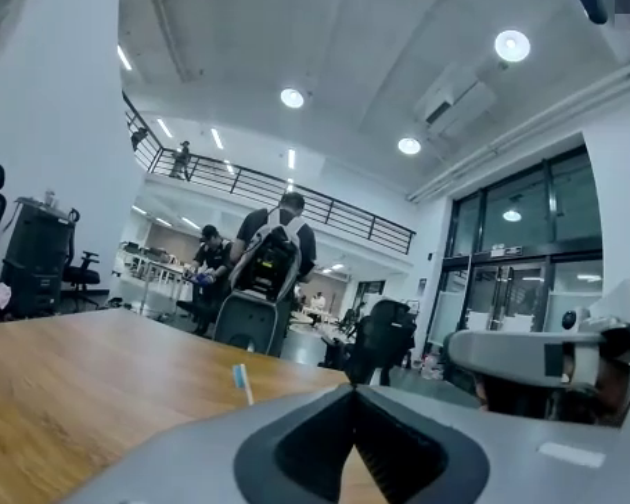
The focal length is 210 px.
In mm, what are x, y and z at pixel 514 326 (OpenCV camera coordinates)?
(3174, 1103, 2282)

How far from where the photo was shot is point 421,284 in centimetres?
484.8

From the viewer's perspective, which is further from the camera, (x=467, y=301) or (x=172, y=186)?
(x=172, y=186)

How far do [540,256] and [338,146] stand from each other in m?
5.83

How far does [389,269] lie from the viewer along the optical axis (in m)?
6.09

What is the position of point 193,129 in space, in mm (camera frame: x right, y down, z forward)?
(-4636, -4654, 7105)

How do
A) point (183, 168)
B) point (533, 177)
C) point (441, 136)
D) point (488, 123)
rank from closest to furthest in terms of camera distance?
point (533, 177)
point (488, 123)
point (441, 136)
point (183, 168)

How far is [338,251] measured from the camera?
628.0 centimetres

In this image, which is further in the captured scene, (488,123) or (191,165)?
(191,165)

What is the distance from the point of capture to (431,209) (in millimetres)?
5513

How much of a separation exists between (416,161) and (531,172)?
3.24m

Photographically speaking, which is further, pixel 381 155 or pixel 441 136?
pixel 381 155

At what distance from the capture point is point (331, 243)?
18.865ft

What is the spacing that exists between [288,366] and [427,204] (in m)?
6.48

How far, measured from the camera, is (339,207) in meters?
6.00

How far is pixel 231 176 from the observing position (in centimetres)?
590.8

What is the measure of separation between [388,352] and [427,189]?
18.166 feet

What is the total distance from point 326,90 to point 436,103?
297.3 cm

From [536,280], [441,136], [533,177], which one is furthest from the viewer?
[441,136]

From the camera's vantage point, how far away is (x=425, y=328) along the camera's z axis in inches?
167.67

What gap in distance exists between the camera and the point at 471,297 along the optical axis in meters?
3.40

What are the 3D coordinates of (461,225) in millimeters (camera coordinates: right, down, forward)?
(3690, -807, 4555)

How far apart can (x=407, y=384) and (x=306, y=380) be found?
10.770 feet
